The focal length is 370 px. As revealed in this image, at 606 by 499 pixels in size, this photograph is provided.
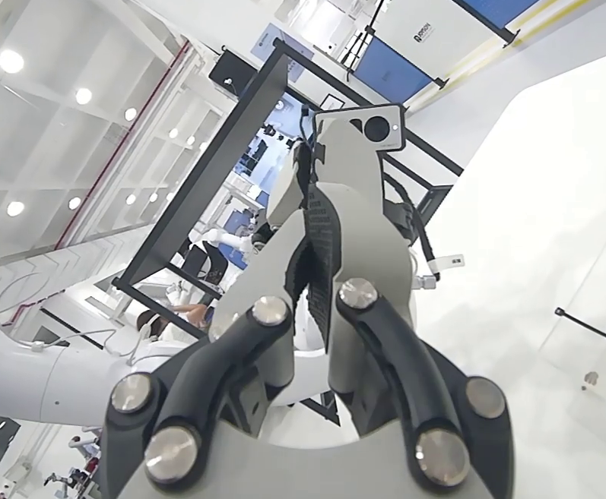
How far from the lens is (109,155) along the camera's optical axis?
419.2 cm

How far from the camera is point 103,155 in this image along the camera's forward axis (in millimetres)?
4108

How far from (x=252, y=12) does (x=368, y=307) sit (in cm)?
269.7

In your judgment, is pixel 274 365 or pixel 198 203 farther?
pixel 198 203

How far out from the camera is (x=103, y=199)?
4.276m

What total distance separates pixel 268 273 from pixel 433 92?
12.747 feet

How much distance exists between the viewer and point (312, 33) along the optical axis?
13.968 ft

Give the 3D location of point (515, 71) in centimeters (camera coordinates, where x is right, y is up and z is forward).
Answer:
(133.4, 109.5, 207.1)

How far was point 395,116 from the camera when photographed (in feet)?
0.814

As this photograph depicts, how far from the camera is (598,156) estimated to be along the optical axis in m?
0.335

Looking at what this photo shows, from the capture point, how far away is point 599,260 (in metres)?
0.286

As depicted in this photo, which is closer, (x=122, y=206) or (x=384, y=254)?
(x=384, y=254)

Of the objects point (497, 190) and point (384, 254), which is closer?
point (384, 254)

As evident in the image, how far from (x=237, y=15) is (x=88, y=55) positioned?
1.647m

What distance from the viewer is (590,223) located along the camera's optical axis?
31.0 cm

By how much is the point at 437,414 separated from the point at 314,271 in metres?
0.056

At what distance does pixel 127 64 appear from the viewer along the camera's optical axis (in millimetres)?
3495

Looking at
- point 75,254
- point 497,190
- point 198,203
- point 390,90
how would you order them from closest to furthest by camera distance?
point 497,190 < point 198,203 < point 390,90 < point 75,254

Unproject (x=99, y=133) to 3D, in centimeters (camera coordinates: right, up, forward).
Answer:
(-217.2, 120.3, 383.5)

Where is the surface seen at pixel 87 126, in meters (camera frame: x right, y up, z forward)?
(-2.191, 1.209, 3.624)

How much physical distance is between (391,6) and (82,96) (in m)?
2.902

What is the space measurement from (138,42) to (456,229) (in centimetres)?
396.3

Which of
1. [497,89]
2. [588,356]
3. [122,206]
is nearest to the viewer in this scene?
[588,356]
